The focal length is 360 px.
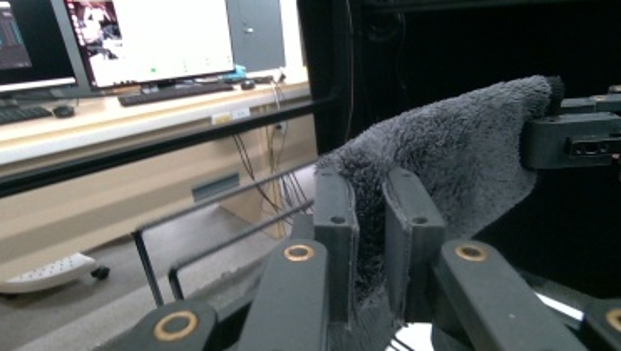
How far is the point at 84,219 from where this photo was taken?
1.242 m

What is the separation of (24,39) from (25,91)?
180 mm

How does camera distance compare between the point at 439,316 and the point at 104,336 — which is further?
the point at 104,336

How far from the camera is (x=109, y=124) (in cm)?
119.4

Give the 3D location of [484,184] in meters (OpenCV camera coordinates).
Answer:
(0.080, 0.004, 0.162)

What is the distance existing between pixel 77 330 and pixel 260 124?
3.333 feet

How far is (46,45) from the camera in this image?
1.358 metres

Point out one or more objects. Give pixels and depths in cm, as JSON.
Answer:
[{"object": "plush cloth", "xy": [449, 154], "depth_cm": 14.2}]

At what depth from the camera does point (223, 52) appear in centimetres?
172.2

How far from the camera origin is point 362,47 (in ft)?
4.488

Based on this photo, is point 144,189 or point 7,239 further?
point 144,189

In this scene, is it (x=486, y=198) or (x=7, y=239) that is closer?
(x=486, y=198)

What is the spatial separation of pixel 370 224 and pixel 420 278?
1.05 inches

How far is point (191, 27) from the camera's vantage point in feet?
5.276

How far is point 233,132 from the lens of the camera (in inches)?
45.14

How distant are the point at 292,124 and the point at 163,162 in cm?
58.8

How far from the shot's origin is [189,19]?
5.228 feet

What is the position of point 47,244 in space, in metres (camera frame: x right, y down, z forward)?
(-0.835, 0.221, 1.187)
